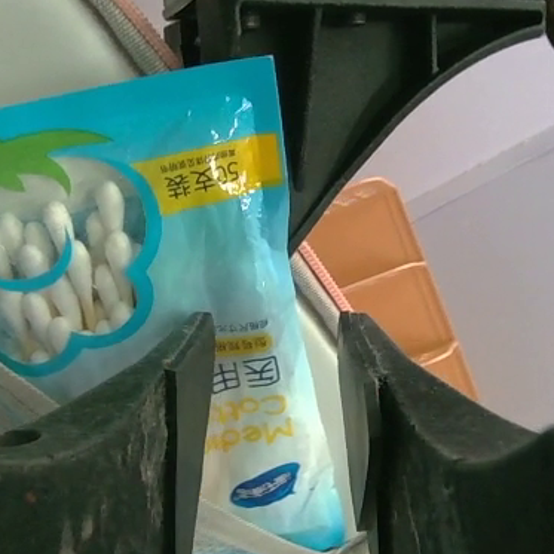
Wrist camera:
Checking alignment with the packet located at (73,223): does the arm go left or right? left
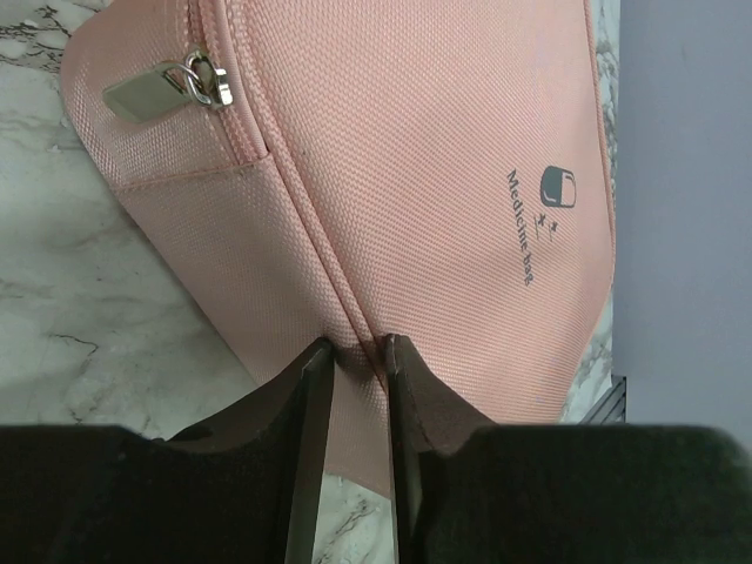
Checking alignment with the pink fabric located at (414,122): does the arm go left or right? right
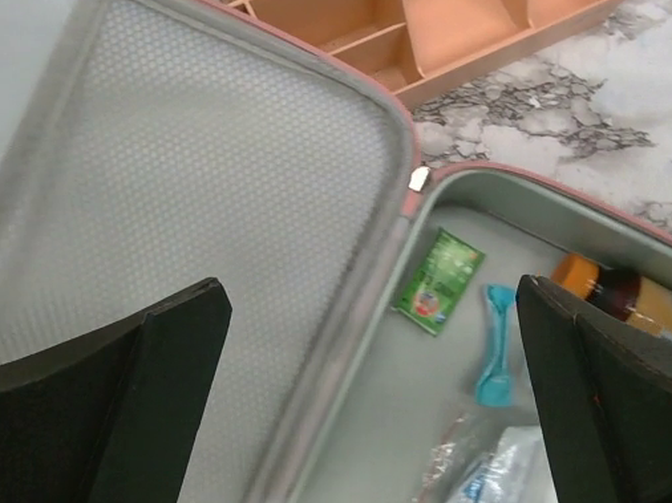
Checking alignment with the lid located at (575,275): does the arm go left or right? right
